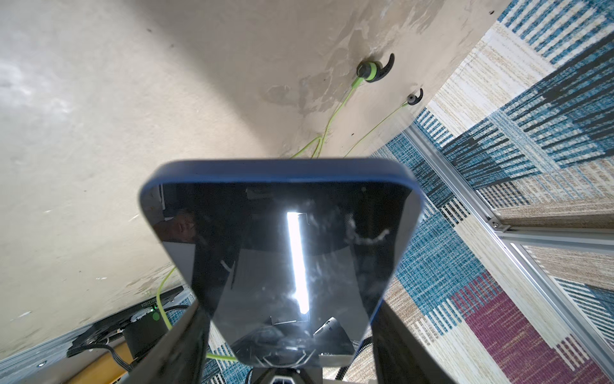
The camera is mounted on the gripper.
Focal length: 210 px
Operator: Taking depth into account, what's the distance between the surface at 422,299 and the surface at 526,300?
(a) 25.5 cm
(b) 12.0 cm
Robot: a
Operator: Please estimate how far the surface at 506,323 lies from the surface at 95,150.
(a) 159.5 cm
(b) 87.4 cm
(c) 47.9 cm
Robot: b
Operator: I'd like to know which is nearer the camera: the surface at 95,150 or the surface at 506,323.
(a) the surface at 95,150
(b) the surface at 506,323
Robot: a
Operator: Could you estimate how far the surface at 392,351 is from the camera?
(a) 5.0 cm
(b) 7.4 cm
(c) 3.3 cm
Robot: b
